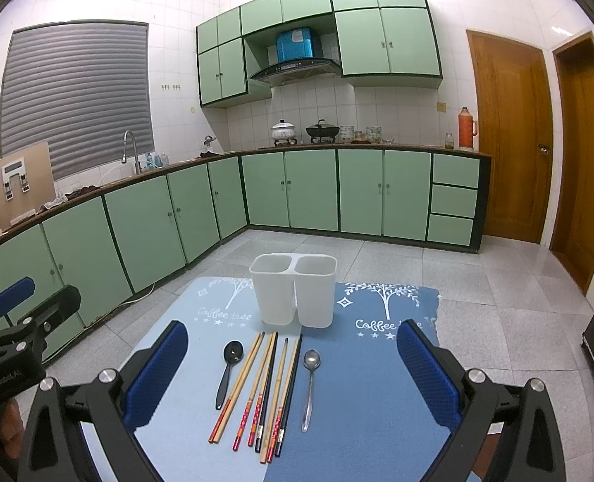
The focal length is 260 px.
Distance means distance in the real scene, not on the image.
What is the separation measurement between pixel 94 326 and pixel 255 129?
2476 mm

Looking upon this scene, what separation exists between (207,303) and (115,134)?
1.92 m

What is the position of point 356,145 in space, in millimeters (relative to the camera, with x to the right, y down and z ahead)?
(447, -724, 1780)

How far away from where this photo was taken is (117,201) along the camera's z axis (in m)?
1.24

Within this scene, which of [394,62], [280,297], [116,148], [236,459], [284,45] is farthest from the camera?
[284,45]

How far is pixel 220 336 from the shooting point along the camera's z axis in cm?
44.8

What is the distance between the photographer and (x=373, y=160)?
1770mm

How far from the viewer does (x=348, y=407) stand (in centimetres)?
29.4

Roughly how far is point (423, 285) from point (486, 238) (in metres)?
1.20

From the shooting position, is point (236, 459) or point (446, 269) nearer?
point (236, 459)

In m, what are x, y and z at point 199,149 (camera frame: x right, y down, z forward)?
(-1.024, -0.981, 2.436)

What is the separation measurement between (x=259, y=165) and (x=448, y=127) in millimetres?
1774

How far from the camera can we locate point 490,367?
29.72 inches

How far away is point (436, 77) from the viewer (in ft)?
4.50

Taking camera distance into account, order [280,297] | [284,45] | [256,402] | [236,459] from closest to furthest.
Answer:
[236,459]
[256,402]
[280,297]
[284,45]

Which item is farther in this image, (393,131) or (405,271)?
(393,131)

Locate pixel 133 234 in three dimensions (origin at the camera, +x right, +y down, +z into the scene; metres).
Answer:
(-1.032, -0.053, 1.364)

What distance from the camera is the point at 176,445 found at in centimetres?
23.0

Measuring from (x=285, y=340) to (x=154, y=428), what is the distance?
28.0cm

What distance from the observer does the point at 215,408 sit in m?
0.30

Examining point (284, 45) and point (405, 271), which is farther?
point (284, 45)

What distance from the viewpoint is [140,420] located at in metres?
0.06

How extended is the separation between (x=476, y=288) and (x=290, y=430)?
152.2 centimetres
